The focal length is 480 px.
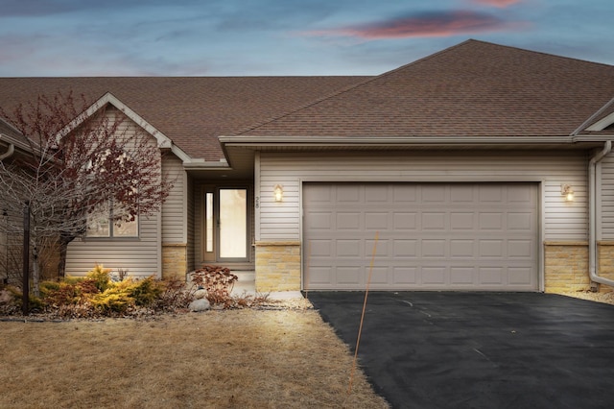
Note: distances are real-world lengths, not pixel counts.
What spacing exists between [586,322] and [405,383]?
4.39 metres

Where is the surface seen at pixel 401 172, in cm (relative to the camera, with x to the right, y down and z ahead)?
(207, -70, 1052)

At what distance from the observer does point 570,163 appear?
10516 millimetres

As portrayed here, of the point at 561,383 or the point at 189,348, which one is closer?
the point at 561,383

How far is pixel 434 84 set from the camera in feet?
40.4

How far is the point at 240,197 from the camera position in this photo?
1502cm

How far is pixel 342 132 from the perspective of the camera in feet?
33.3

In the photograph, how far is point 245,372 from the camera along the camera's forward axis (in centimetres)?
475

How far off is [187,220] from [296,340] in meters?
7.59

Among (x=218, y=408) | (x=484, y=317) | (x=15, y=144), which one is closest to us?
(x=218, y=408)

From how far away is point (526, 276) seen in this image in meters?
10.6

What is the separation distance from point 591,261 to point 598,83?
5181 mm

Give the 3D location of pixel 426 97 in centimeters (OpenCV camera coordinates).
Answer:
(292, -261, 1174)

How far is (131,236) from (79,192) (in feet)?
13.5

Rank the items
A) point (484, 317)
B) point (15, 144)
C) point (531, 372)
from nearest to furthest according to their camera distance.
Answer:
1. point (531, 372)
2. point (484, 317)
3. point (15, 144)

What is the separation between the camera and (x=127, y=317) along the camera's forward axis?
7676mm

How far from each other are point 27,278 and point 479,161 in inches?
353

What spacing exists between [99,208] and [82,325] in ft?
10.7

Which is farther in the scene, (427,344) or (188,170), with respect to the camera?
(188,170)

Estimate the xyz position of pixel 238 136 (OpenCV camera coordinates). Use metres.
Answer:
(-1.40, -1.38, 9.81)

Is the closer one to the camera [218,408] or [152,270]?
[218,408]

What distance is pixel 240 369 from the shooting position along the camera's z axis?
4.87 meters

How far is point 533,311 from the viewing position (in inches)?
322
